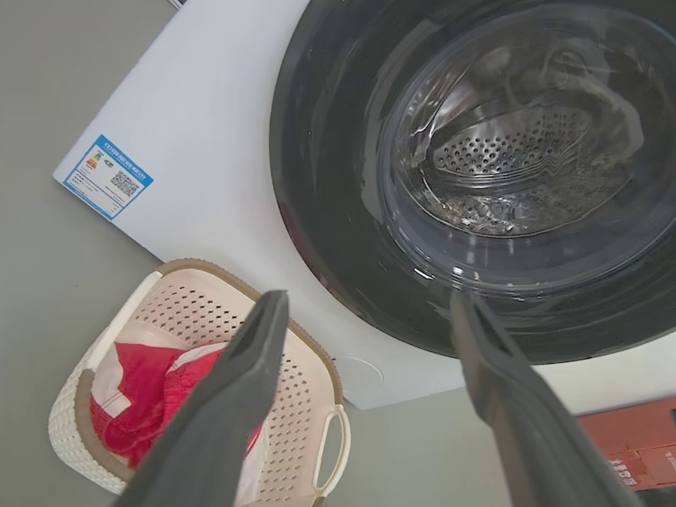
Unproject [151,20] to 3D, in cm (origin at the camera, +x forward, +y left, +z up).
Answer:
(78.7, 35.6, 44.6)

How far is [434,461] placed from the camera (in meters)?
0.92

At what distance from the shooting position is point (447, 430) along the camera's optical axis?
991mm

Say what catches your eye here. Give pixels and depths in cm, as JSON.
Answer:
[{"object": "red box", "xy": [652, 445], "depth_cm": 122.4}, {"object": "basket", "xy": [70, 429], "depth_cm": 34.7}]

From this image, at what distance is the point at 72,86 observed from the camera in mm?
616

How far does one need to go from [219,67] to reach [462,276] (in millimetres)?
334

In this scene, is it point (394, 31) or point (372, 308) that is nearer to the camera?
point (394, 31)

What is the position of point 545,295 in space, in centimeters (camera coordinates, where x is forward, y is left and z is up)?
(45.4, -23.9, -4.9)

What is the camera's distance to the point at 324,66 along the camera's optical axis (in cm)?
31.7

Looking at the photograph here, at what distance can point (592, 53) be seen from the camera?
311 mm

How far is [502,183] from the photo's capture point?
1.398ft

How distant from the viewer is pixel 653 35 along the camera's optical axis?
27.8 cm

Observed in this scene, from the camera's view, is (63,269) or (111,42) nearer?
(63,269)

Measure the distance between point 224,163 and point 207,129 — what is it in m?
0.04

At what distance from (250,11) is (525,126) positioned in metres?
0.27

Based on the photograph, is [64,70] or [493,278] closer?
[493,278]

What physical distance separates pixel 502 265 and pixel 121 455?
17.90 inches

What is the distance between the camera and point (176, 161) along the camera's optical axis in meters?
0.45
